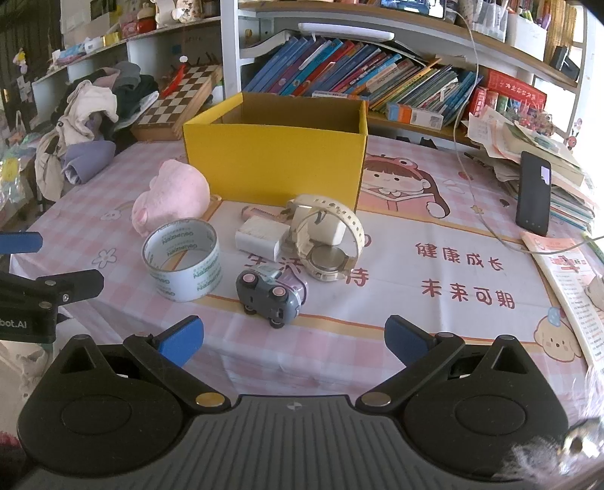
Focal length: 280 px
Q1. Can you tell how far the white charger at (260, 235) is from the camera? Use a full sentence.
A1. The camera is separated from the white charger at (260, 235) by 0.303m.

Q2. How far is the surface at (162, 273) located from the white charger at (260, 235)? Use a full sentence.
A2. The real-world distance between the surface at (162, 273) and the white charger at (260, 235) is approximately 0.112m.

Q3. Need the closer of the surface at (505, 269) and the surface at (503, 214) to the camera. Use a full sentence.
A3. Of the surface at (505, 269) and the surface at (503, 214), the one in front from the camera's view is the surface at (505, 269).

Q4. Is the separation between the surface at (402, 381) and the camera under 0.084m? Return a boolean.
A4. True

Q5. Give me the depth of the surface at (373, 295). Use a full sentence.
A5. The distance between the lens and the surface at (373, 295) is 0.279m.

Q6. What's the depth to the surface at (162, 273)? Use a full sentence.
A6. Seen from the camera, the surface at (162, 273) lies at a depth of 0.241m.

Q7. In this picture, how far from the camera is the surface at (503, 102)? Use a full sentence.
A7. In camera coordinates, the surface at (503, 102) has a depth of 0.558m.

